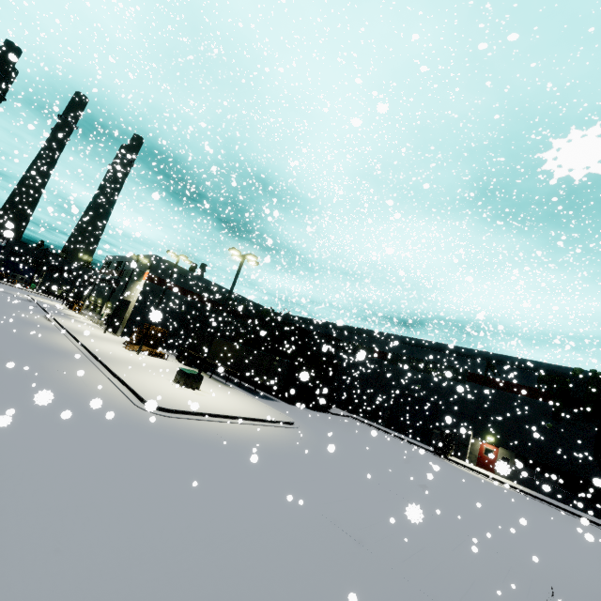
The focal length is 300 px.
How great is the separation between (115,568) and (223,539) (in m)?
2.30

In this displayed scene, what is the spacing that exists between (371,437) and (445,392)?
10.9 metres

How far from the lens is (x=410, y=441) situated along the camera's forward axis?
99.0 ft

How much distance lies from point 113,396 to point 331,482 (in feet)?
34.6

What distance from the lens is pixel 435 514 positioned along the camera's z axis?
12.7 metres

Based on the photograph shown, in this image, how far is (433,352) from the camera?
3419cm

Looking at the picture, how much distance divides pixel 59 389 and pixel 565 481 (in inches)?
1393

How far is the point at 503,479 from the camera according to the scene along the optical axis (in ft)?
85.5

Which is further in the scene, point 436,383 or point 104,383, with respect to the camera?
point 436,383

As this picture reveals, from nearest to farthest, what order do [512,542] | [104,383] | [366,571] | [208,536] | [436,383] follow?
[208,536], [366,571], [512,542], [104,383], [436,383]

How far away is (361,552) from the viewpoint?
798 centimetres

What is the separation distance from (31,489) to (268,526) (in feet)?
17.5

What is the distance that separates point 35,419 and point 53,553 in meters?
6.03

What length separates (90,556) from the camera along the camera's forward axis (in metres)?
5.12

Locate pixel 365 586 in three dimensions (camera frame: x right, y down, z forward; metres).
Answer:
(1.46, 6.38, 6.71)

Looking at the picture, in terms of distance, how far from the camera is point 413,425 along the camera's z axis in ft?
108

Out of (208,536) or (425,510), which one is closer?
(208,536)

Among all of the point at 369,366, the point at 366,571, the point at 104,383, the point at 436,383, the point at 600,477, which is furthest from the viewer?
the point at 369,366

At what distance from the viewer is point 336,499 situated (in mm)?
10883

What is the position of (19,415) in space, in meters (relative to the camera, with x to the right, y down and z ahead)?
(-8.61, 3.52, 9.20)

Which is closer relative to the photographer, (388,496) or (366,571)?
(366,571)

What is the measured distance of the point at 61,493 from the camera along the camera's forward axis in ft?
21.1

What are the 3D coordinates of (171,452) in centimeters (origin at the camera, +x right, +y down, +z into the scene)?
(-438, 514, 1019)
